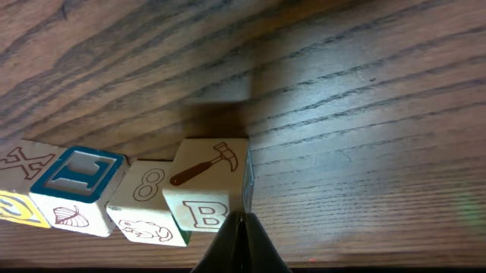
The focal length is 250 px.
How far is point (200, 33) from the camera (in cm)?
8.2
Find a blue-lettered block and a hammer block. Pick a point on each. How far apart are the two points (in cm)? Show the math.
Blue-lettered block: at (73, 189), depth ~ 10.8 cm
Hammer block: at (208, 185), depth ~ 9.1 cm
Offset across the image ~ 6.2 cm
Depth offset = 10.8 - 9.1 = 1.7 cm
Total distance = sqrt(offset across the image**2 + depth offset**2) = sqrt(6.2**2 + 1.7**2) = 6.4 cm
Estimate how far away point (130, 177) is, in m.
0.12
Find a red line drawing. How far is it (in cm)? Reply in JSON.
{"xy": [16, 160], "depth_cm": 11.8}
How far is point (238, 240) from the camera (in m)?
0.07
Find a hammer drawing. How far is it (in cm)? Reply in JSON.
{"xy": [186, 174], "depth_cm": 9.5}
